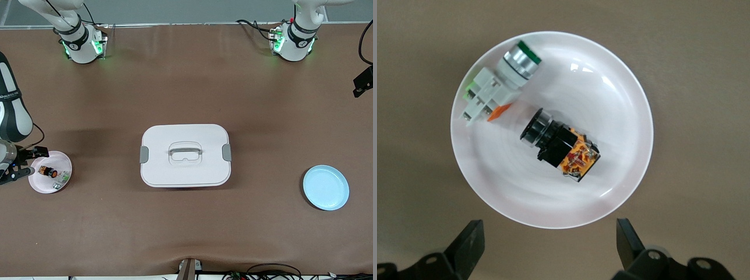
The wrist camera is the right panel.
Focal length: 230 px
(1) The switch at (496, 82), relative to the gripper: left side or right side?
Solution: left
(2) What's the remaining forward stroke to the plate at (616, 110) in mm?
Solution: 52
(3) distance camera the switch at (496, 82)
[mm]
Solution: 177
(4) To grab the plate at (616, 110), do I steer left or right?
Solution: right
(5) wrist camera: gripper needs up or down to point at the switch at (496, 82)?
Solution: up
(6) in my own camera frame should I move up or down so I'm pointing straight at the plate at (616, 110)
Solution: up
